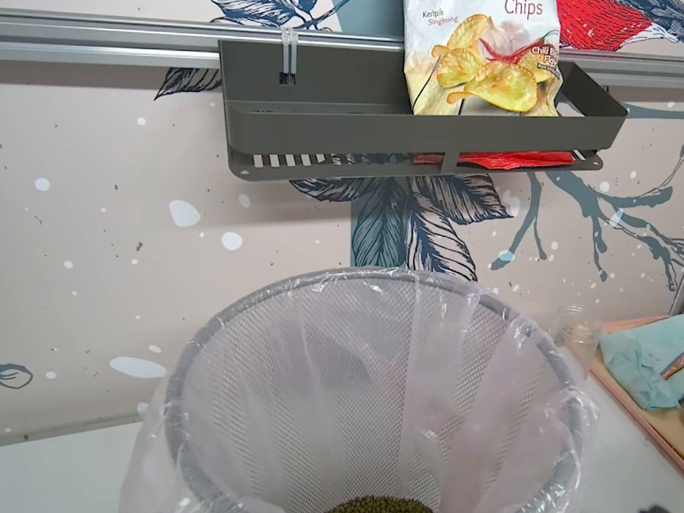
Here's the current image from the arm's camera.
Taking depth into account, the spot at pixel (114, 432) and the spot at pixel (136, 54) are 41 cm apart.
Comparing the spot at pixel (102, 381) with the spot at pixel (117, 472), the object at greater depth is the spot at pixel (102, 381).
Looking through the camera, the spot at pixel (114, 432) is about 59 cm away.
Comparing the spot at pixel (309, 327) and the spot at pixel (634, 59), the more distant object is the spot at pixel (634, 59).
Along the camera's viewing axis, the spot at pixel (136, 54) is 45 cm out.
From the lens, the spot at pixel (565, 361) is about 27 cm away.
